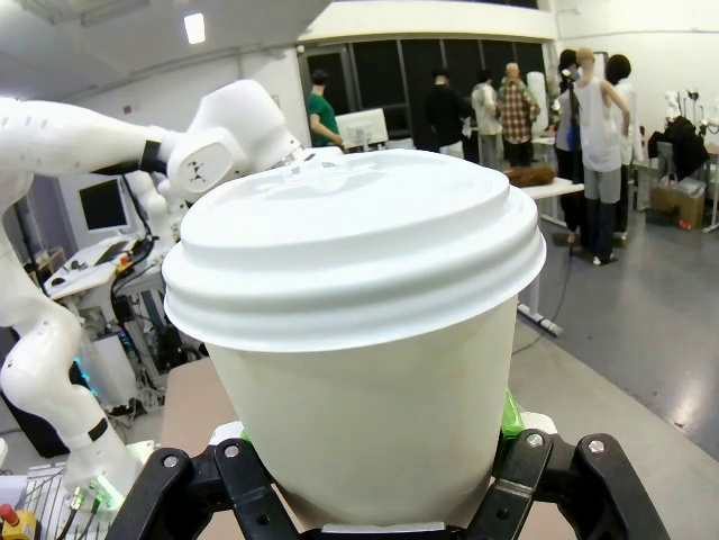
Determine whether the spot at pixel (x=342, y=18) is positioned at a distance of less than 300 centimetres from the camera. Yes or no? No.
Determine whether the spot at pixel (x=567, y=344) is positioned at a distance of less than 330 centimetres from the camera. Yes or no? Yes.
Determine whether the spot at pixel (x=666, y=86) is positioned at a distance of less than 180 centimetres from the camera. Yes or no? No.
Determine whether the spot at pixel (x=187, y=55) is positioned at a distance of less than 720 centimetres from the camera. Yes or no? Yes.
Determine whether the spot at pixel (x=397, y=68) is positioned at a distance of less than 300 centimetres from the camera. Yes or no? No.
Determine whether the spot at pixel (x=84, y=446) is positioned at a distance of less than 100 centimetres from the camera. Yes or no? Yes.
